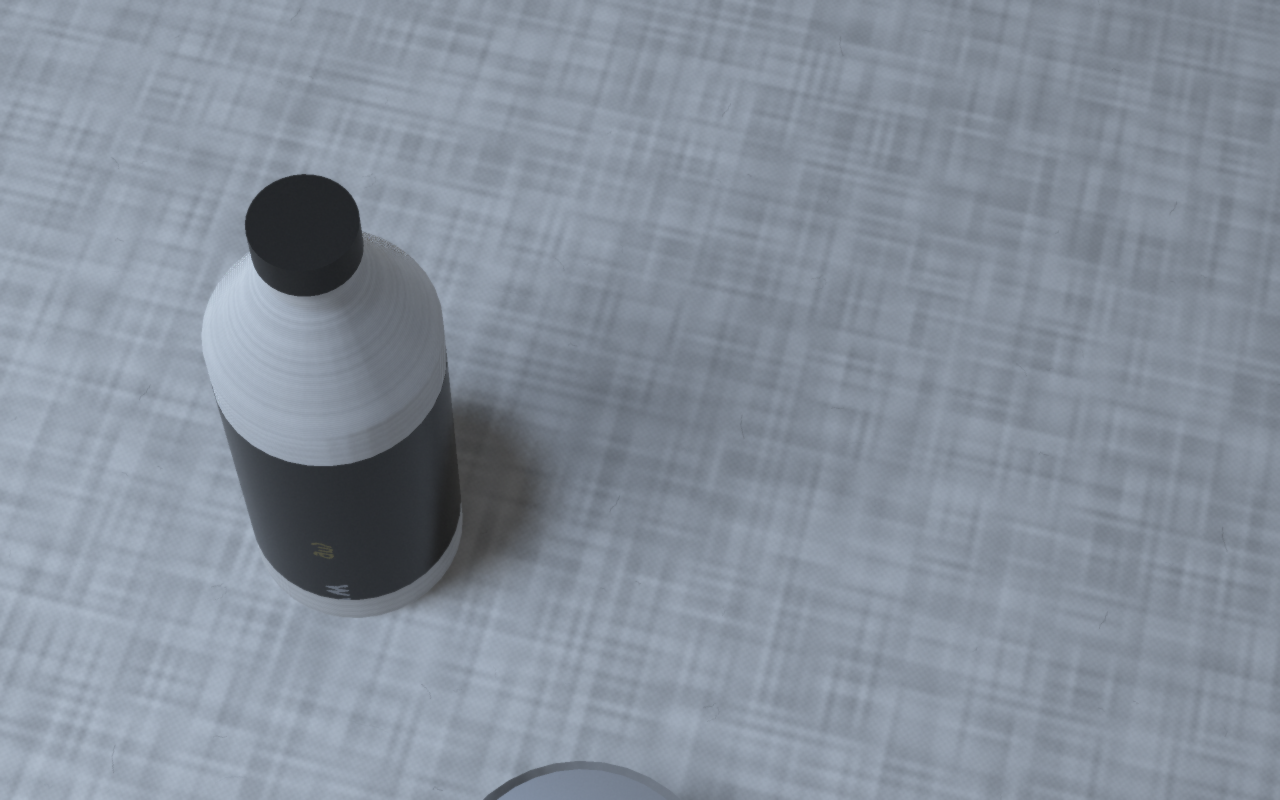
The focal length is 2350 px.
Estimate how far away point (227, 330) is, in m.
0.65
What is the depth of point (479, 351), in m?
0.81
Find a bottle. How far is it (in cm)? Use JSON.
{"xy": [336, 403], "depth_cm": 64.3}
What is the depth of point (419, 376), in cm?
65.5
